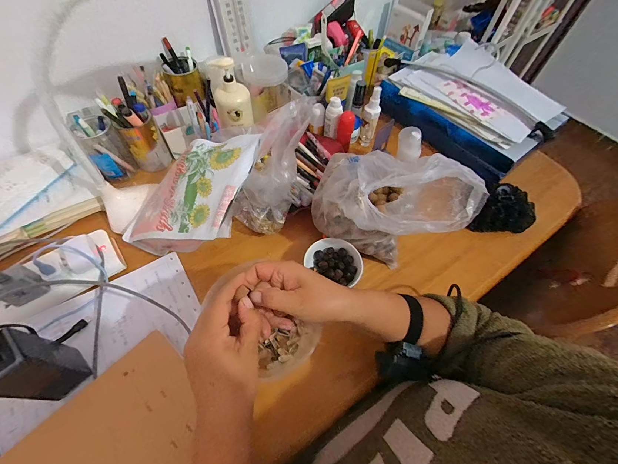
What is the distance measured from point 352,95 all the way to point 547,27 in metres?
1.119

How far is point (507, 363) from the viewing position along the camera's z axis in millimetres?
302

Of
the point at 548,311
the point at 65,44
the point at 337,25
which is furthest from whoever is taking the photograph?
the point at 337,25

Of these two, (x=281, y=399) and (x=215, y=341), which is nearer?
(x=215, y=341)

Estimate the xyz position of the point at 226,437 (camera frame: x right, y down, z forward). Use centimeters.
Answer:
(-7.6, 19.0, 26.1)

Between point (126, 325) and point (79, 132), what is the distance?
0.364 meters

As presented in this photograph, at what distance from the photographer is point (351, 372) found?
0.438m

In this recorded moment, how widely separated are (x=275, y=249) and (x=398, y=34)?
83.4 centimetres

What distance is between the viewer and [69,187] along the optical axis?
0.556m

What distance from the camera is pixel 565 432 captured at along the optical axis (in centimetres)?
21.2

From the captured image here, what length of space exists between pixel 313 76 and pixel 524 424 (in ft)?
2.273

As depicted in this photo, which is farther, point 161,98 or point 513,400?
point 161,98

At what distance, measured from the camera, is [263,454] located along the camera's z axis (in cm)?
36.6

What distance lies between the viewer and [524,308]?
63.7 cm

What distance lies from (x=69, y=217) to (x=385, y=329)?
613 millimetres

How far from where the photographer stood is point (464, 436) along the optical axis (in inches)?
10.29

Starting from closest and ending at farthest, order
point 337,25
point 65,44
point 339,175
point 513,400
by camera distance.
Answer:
point 513,400 < point 339,175 < point 65,44 < point 337,25

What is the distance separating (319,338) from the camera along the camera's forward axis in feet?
1.489

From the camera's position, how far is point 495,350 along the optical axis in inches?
12.82

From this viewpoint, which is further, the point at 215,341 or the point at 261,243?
the point at 261,243

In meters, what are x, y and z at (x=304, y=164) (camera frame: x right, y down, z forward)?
(-0.009, -0.147, 0.616)

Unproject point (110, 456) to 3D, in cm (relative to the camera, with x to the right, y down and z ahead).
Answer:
(-24.5, 27.6, 34.8)

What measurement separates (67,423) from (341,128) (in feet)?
2.232
